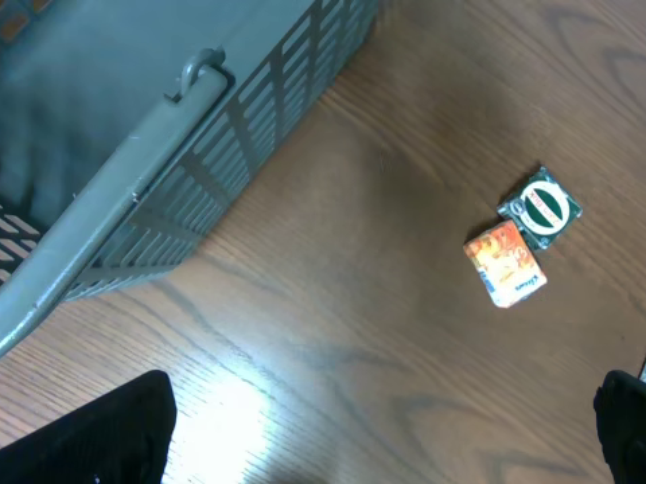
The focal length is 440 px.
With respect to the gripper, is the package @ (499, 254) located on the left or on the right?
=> right
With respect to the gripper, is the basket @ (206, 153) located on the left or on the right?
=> left
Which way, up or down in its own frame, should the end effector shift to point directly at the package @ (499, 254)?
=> down
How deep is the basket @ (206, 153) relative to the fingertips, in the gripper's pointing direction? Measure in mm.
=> 170
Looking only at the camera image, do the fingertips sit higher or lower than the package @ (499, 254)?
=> lower
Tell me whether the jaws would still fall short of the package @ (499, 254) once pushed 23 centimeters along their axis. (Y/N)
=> Y
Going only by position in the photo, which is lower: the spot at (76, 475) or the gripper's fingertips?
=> the spot at (76, 475)
